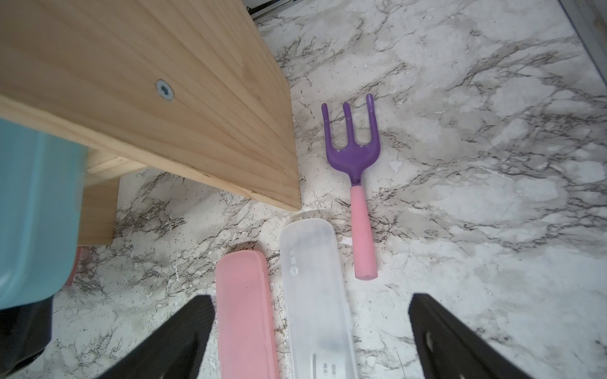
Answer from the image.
### Scanning the gripper left-to-right across the camera view, does it line up with the marble after or before crossing where it is now?
after

### To extend this photo's scene beyond the gripper, continuing away from the marble, should I add canvas on the right or left edge?
left

